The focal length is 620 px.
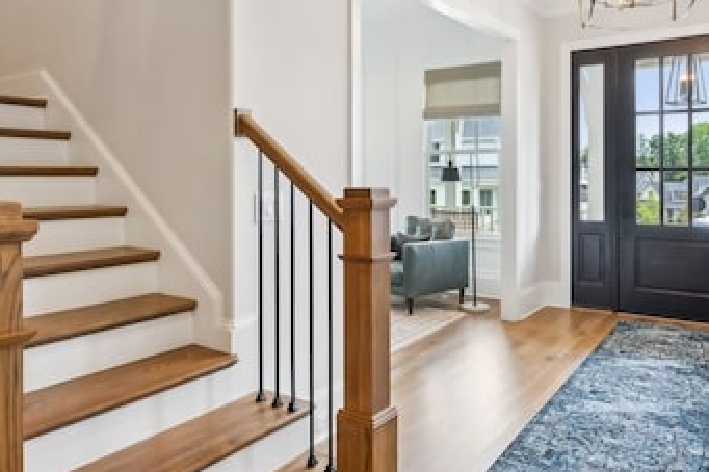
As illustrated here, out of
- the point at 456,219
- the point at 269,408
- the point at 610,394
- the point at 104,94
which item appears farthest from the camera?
the point at 456,219

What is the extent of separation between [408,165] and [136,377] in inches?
206

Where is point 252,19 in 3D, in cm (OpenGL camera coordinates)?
(-41, 87, -241)

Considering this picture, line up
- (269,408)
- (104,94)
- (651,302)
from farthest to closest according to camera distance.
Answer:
1. (651,302)
2. (104,94)
3. (269,408)

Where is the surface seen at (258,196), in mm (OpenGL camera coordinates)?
(-381, 163, -2444)

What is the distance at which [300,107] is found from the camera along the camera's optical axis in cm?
271

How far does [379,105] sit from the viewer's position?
704cm

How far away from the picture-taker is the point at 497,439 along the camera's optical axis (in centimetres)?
304

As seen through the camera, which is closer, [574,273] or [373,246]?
[373,246]

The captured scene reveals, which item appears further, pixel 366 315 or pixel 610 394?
pixel 610 394

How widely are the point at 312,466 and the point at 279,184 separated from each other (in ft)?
3.49

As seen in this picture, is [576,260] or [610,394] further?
[576,260]

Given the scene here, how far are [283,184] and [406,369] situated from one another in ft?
6.33

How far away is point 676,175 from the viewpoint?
16.9 feet

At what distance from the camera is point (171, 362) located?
226cm

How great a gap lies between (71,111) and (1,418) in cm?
224

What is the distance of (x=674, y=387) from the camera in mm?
3709

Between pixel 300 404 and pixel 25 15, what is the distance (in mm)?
2568

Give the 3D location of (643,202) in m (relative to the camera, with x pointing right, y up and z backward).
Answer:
(2.45, 0.30, -5.33)

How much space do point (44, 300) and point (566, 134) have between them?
464 cm

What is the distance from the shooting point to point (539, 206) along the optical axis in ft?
18.6

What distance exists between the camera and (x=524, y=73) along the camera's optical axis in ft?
17.1

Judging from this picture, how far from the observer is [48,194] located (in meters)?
2.72
